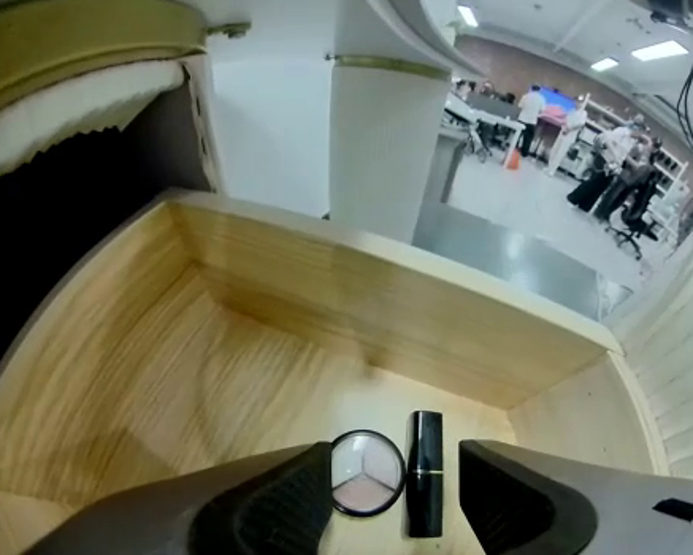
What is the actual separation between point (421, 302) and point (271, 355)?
0.118 metres

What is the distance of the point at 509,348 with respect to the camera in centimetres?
10.2

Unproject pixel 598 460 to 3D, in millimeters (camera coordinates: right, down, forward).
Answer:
(120, 84, 54)

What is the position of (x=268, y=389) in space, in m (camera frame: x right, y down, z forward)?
(-0.056, 0.075, 0.153)

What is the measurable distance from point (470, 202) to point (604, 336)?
2016 mm

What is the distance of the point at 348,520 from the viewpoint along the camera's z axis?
9.7 cm

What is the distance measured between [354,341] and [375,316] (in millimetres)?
34

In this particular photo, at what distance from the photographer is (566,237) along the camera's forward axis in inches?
62.58

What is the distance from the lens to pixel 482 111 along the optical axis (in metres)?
2.811

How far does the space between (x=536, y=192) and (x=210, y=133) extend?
3.303 m

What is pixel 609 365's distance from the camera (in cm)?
6.7

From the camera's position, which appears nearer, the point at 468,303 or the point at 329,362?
the point at 468,303

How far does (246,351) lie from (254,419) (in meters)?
0.052

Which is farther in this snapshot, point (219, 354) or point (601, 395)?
point (219, 354)

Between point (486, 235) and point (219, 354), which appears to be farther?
point (486, 235)

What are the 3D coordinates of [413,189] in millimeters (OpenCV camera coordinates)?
(179, -252, 655)

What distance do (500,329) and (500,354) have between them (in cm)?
2.2

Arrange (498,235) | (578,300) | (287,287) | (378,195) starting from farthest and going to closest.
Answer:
(498,235) → (578,300) → (378,195) → (287,287)

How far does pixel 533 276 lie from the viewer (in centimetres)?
112.0

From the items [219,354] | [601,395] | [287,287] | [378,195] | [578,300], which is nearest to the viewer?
[601,395]

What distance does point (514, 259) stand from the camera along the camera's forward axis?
1217mm

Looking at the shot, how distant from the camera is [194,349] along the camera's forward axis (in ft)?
0.567

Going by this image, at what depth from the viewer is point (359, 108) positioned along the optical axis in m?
0.539
